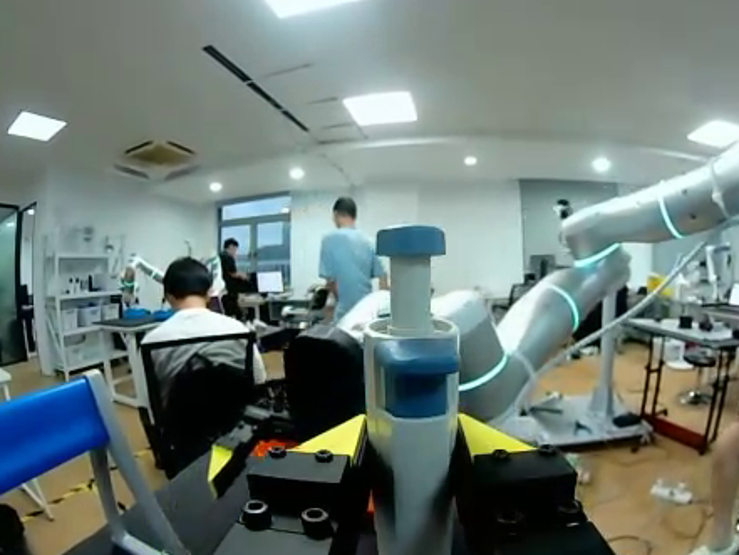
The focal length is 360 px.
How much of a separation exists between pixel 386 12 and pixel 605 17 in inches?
53.42

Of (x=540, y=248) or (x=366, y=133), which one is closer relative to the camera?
(x=366, y=133)

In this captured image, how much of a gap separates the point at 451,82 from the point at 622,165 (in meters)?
3.03

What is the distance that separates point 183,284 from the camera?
1239 millimetres

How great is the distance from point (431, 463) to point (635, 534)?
1.70m

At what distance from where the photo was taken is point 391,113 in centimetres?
306.7

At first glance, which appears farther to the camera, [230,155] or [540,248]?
[540,248]

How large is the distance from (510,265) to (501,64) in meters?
3.41

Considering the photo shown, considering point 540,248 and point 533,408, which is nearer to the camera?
point 533,408

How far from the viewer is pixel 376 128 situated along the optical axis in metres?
3.57

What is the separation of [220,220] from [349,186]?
2.56m

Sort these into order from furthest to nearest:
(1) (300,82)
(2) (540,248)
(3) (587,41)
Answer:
(2) (540,248)
(1) (300,82)
(3) (587,41)

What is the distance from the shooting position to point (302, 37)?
1.91 meters

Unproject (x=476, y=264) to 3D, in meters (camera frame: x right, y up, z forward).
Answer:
(1.598, 0.204, 5.152)

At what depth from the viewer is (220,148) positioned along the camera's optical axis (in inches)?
148.43

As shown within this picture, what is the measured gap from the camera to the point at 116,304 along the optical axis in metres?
3.92

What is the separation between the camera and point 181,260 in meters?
1.29

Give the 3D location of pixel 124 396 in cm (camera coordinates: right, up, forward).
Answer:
(-230.0, -106.2, 259.0)

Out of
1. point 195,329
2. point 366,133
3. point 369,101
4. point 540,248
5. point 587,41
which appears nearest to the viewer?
point 195,329

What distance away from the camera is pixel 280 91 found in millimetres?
2635

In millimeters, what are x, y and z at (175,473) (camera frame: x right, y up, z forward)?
(-718, -685, 994)

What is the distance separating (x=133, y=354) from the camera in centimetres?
251.7

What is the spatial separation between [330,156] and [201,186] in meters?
2.22
